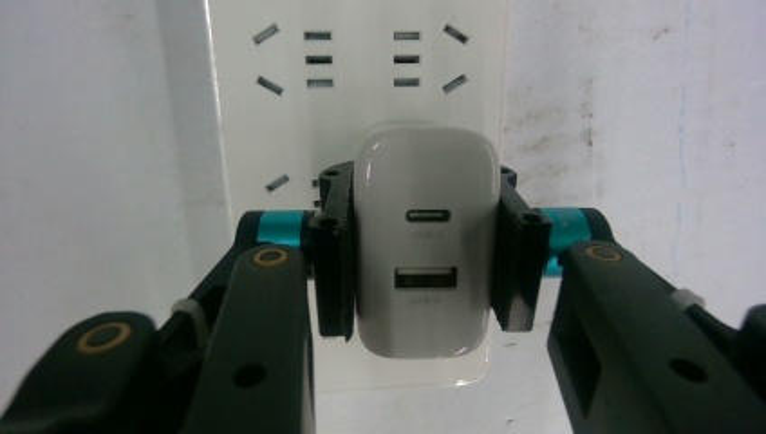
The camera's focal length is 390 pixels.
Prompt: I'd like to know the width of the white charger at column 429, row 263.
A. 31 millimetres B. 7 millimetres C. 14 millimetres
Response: A.

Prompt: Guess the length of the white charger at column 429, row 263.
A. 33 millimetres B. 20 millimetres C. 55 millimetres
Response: C.

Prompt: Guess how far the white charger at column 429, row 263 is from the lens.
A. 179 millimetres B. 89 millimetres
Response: B.

